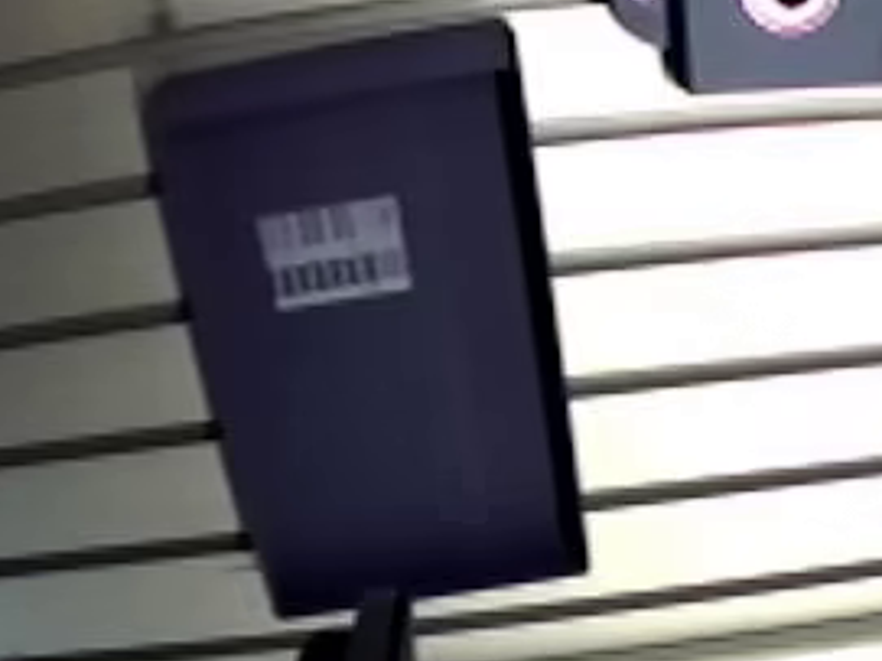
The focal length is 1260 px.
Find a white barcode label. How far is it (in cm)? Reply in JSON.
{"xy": [336, 258], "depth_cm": 44.6}
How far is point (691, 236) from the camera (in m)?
0.46
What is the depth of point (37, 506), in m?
0.49
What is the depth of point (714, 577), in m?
0.52
